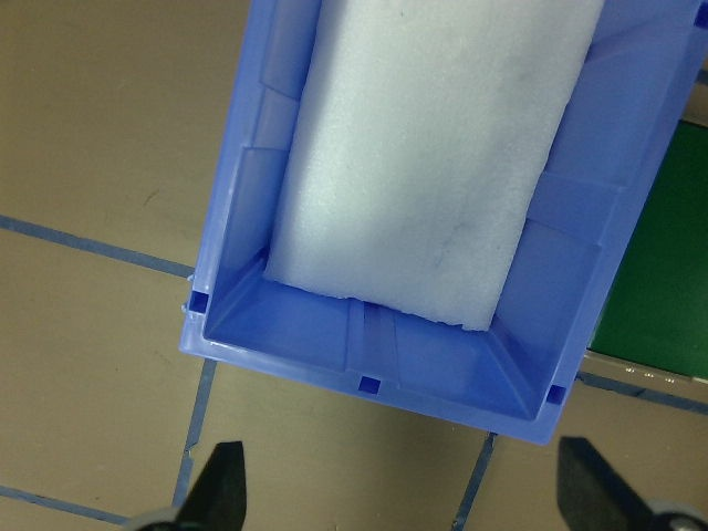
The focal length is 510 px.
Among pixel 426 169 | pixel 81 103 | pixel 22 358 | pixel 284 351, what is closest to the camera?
pixel 284 351

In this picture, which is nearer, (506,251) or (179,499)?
(506,251)

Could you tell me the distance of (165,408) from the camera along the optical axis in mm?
412

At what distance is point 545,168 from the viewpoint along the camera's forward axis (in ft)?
1.112

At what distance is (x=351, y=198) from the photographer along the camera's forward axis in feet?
1.116

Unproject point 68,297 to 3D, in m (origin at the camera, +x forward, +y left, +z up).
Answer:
(0.391, 0.220, -0.023)

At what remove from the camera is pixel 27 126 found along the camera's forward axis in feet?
1.189

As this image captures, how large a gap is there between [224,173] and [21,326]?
27.1cm

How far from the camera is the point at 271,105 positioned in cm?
25.5

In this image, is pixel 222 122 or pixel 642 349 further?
pixel 222 122

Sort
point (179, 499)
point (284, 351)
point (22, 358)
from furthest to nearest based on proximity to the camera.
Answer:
point (179, 499) → point (22, 358) → point (284, 351)

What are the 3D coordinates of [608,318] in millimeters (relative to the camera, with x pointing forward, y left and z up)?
(317, -156, -31)

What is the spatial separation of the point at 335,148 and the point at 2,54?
0.242 meters

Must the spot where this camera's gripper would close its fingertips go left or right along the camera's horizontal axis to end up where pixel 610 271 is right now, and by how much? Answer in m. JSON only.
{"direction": "right", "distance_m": 0.108}

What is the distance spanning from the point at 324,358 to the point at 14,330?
28.0 cm

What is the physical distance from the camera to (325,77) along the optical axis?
12.78 inches

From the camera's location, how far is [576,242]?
267 mm

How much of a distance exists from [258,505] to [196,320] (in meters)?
0.249

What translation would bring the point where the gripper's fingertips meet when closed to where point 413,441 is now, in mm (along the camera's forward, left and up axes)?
(257, -33, -85)

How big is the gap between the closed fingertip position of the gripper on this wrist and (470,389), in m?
0.131

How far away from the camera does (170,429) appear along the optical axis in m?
0.416

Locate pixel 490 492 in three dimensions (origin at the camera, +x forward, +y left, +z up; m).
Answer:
(0.428, -0.111, -0.188)

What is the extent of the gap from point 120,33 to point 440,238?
25.9 cm

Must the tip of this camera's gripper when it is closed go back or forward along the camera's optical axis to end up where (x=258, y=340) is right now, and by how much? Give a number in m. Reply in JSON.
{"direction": "forward", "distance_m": 0.111}

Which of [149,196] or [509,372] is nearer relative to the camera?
[509,372]

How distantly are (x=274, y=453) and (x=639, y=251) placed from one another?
0.308 m

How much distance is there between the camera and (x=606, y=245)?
24.2cm
